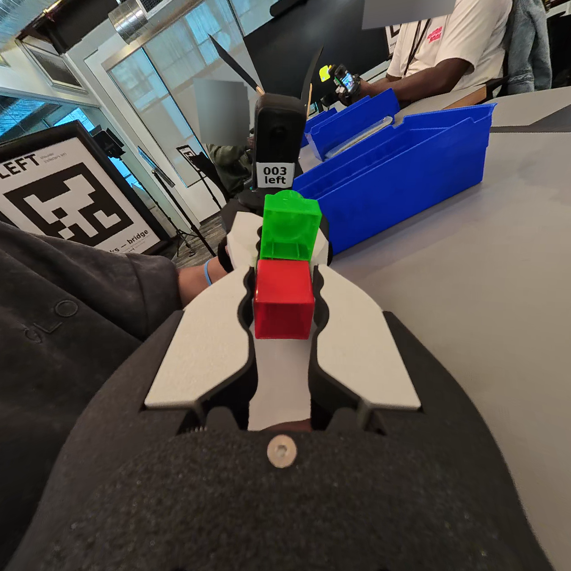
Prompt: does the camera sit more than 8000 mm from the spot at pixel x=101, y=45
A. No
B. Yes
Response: A

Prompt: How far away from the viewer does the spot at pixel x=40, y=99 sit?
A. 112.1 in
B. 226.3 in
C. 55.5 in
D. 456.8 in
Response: A

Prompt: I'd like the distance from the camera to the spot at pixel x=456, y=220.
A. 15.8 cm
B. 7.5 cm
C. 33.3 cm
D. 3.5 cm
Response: C

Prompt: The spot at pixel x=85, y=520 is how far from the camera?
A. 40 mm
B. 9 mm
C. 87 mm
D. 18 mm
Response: A

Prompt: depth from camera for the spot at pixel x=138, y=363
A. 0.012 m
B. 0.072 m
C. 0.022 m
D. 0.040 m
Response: B

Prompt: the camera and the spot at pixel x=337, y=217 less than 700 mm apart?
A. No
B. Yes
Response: B

